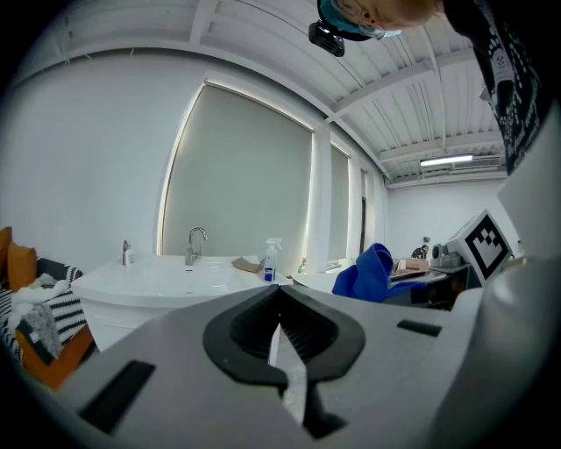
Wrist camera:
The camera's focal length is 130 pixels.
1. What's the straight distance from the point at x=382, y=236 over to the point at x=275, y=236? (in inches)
About 121.5 inches.
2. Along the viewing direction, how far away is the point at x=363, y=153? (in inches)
About 92.9 inches.
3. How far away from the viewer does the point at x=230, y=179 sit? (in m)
About 1.145 metres.
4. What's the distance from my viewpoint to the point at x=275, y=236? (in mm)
About 1424 millimetres.
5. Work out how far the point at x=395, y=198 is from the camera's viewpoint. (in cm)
About 311.4 centimetres.
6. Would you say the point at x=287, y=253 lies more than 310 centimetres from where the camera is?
Nope.
